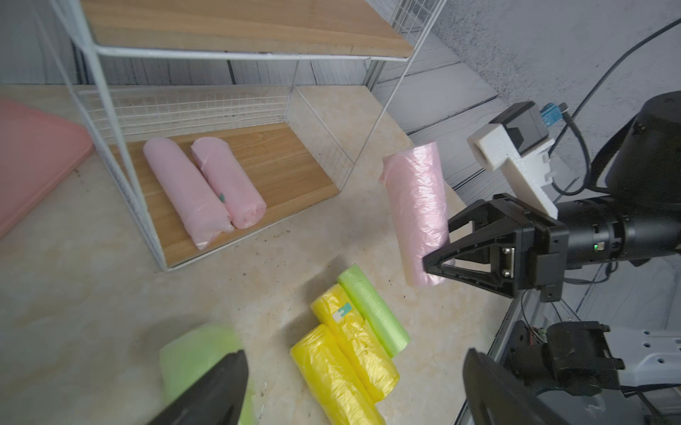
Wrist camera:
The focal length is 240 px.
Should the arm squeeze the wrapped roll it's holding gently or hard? Gently
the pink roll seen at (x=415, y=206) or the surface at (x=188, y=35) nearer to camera the surface at (x=188, y=35)
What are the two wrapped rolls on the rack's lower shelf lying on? a wooden board
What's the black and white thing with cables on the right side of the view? a robot arm with a gripper
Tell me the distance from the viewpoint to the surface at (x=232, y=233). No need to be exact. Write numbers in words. thirty-three centimetres
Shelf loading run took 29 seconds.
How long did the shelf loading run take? The shelf loading run took 29 seconds.
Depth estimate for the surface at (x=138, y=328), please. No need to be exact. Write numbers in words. twenty-five centimetres
